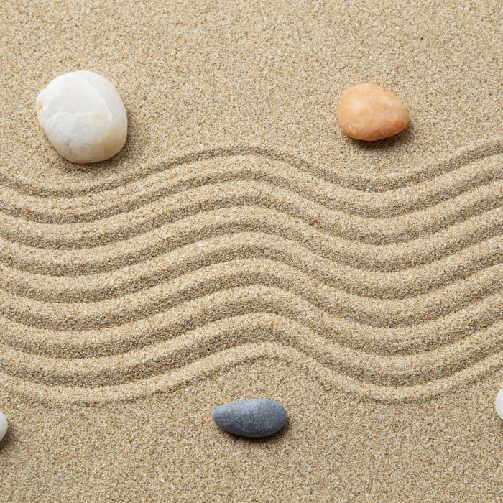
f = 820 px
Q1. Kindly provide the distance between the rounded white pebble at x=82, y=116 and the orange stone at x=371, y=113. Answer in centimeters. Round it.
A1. 13

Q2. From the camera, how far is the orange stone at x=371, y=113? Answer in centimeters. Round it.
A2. 36

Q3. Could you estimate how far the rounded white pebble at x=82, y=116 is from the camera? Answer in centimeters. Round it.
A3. 36

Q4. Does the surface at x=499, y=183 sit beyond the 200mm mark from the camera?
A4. yes

